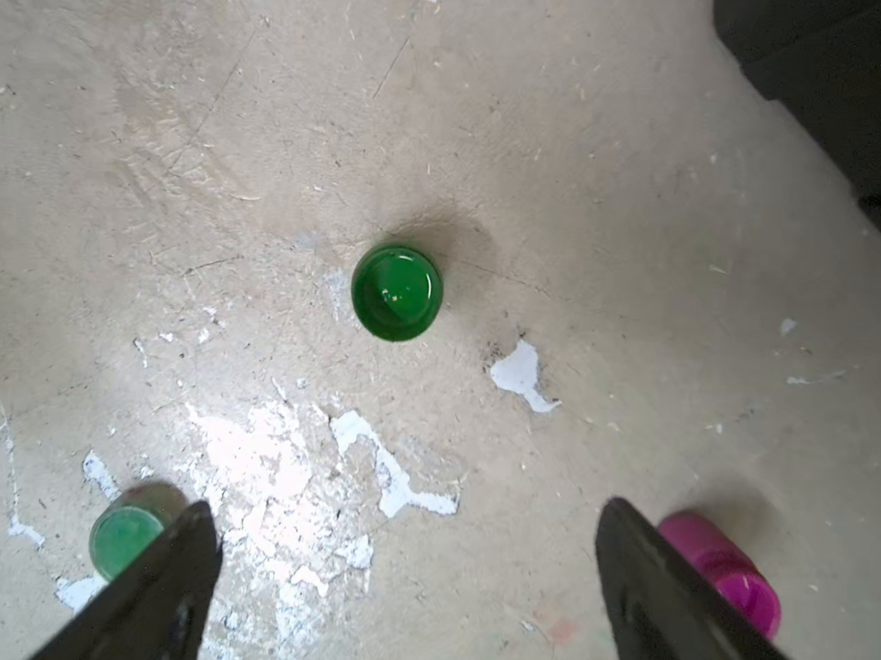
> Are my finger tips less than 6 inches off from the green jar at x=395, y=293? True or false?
True.
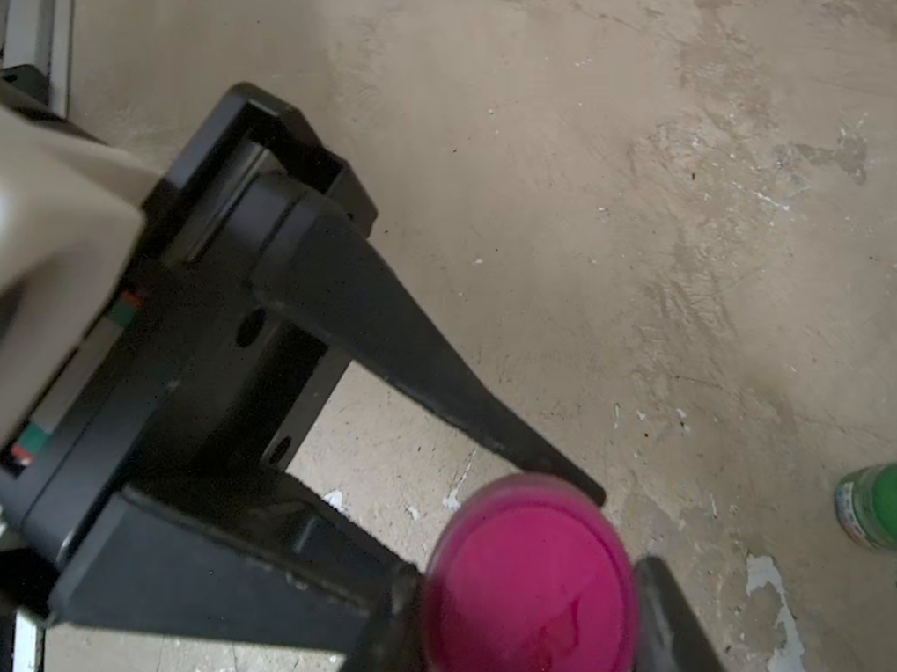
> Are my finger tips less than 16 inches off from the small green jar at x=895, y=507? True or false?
True.
